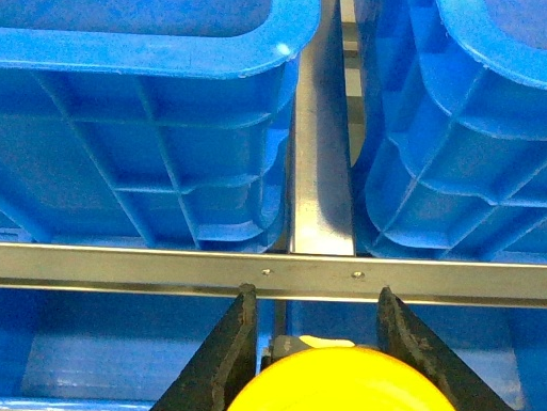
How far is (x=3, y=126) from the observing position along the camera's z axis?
14.8cm

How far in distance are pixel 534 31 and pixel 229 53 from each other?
1.198ft

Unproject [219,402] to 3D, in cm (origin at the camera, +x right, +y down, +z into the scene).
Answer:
(-0.8, 3.0, 6.5)

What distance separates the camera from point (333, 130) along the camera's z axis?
29.3 centimetres

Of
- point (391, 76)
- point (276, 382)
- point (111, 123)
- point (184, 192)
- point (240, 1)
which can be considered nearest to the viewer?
point (276, 382)

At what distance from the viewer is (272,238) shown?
0.252 meters

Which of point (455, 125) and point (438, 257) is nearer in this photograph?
point (455, 125)

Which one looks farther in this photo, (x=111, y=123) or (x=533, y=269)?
(x=533, y=269)

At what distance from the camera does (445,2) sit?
0.431 ft

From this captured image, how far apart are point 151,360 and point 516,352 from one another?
62.2cm

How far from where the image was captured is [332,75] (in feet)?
1.049

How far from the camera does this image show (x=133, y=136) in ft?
0.495

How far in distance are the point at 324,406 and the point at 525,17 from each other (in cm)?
42.8

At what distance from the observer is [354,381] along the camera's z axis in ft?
0.218

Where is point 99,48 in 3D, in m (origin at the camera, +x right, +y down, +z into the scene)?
(-0.047, -0.043, 0.117)

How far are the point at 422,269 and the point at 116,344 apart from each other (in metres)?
0.623

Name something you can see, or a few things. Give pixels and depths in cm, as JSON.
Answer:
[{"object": "metal rail", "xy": [90, 264], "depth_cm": 25.7}, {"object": "yellow button", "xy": [339, 405], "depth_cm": 6.5}]

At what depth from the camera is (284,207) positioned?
0.873 feet
